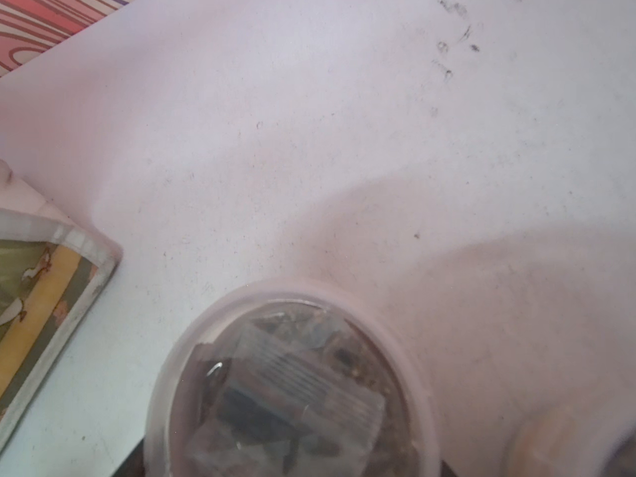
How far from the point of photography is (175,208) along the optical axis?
189 millimetres

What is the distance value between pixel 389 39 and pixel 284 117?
0.069 m

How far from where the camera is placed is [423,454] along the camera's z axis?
0.083 m

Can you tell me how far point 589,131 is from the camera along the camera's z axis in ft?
0.491

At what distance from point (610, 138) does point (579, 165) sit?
0.049ft

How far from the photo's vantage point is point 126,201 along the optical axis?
20.1cm

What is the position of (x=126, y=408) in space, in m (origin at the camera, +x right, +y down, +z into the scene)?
(-0.095, 0.079, 0.152)

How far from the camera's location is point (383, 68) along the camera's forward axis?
18.8cm

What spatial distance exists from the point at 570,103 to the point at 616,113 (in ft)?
0.050

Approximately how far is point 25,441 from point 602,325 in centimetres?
26.7

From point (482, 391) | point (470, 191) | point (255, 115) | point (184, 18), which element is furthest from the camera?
point (184, 18)

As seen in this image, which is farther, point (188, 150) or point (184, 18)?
point (184, 18)

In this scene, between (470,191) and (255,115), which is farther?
(255,115)

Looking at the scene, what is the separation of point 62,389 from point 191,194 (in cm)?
12.3

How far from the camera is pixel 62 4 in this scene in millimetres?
312

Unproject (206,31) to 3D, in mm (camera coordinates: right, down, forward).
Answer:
(-83, -142, 245)

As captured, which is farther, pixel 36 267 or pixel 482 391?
pixel 36 267

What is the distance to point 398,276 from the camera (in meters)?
0.145

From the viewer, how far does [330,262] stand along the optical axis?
0.505 feet

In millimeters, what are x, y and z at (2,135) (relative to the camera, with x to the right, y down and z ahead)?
(-284, -87, 273)

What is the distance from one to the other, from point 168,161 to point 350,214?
12.3cm

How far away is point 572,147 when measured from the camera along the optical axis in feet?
0.488

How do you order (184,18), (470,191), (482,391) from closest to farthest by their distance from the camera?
(482,391)
(470,191)
(184,18)
